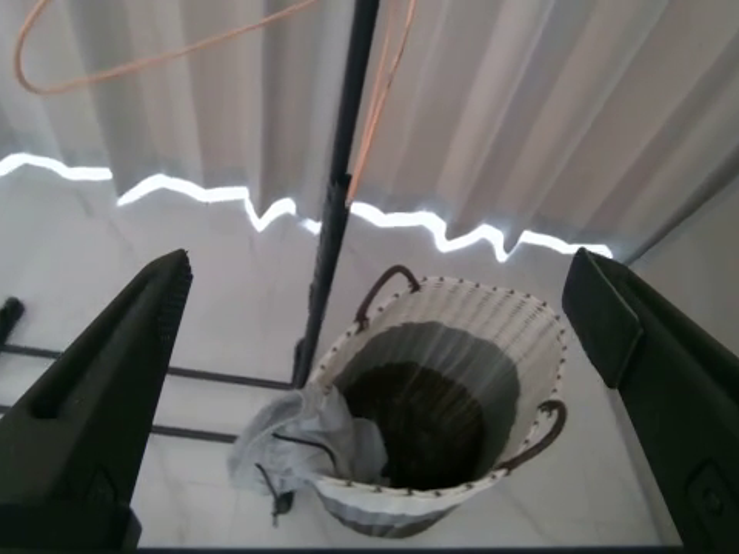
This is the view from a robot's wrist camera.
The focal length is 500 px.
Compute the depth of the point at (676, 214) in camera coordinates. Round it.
About 142 cm
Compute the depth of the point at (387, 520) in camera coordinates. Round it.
About 83 cm
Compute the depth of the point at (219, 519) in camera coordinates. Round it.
About 99 cm
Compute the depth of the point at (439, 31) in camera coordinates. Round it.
About 110 cm
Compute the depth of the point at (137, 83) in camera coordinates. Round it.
About 122 cm
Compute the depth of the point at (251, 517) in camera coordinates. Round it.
About 100 cm
